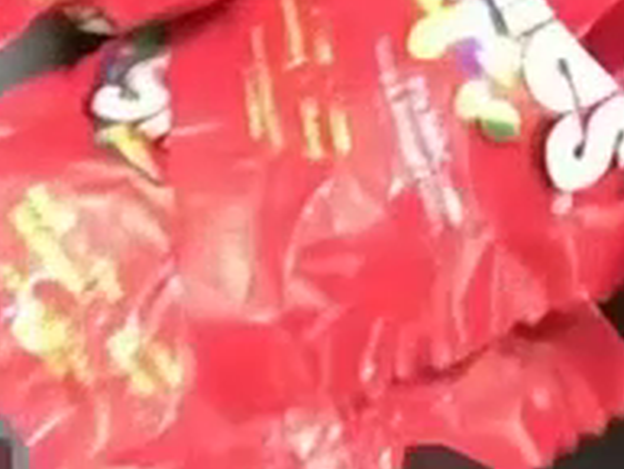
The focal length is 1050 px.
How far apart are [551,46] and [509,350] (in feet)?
0.12

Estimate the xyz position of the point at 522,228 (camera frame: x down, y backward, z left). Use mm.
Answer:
(0, -125, -23)

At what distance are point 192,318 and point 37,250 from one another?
2.4 centimetres

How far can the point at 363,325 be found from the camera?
12.4 cm

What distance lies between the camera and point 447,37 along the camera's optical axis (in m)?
0.12

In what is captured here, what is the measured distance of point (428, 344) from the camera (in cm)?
12.6

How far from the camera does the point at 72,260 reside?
0.13 m

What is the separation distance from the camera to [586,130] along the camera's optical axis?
0.12m

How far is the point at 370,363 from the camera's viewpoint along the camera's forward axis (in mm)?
126

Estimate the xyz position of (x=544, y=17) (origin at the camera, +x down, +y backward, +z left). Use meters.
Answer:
(-0.023, -0.123, -0.024)

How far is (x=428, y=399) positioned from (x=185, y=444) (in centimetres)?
3.0

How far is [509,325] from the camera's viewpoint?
5.05 inches

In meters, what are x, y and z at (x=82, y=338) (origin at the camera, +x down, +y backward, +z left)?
(0.013, -0.128, 0.029)

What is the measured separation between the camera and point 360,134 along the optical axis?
12.7 cm

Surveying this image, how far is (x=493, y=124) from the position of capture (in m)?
0.12
